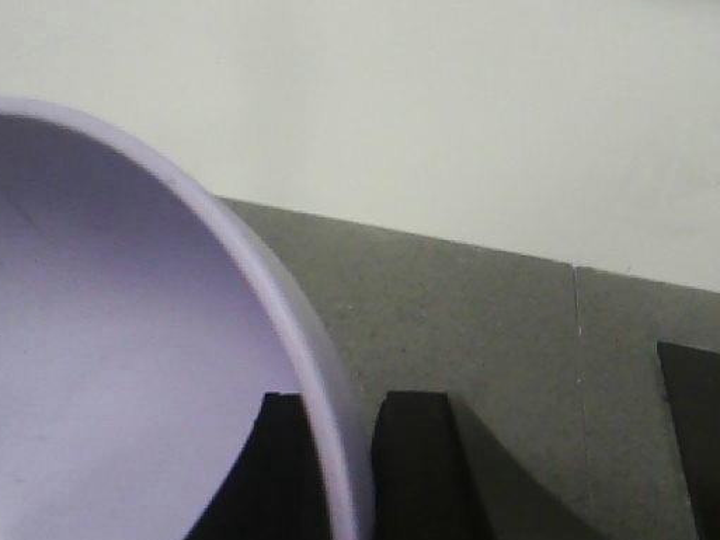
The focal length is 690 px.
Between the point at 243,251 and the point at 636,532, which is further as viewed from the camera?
the point at 636,532

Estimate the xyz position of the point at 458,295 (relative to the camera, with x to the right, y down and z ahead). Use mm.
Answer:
(83, 21, 586)

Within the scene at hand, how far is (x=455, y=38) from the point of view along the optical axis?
22.80 inches

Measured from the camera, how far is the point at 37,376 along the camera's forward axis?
15.2 centimetres

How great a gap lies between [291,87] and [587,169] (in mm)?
275

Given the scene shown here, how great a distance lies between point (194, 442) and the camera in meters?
0.147

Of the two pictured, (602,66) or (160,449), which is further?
(602,66)

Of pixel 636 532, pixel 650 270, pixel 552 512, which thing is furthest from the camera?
pixel 650 270

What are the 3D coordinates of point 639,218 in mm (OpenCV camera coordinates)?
(247, -46, 616)

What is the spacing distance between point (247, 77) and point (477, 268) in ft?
0.902

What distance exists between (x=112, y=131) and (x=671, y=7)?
53.9 cm

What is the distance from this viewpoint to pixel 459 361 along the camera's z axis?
1.685 feet

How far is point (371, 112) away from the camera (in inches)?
24.67

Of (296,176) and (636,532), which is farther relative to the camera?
(296,176)

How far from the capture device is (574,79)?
573mm

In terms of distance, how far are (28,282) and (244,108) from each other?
1.754 ft

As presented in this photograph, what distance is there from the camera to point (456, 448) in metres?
0.098

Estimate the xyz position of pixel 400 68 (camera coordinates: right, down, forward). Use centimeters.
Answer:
(3.5, -17.6, 60.1)

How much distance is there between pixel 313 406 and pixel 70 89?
69.0cm

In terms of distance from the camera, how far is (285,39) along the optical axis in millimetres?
613

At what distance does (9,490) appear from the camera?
0.501 ft

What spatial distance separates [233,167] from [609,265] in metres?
0.372

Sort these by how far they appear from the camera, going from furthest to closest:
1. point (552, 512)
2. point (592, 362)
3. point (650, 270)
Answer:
point (650, 270) > point (592, 362) > point (552, 512)
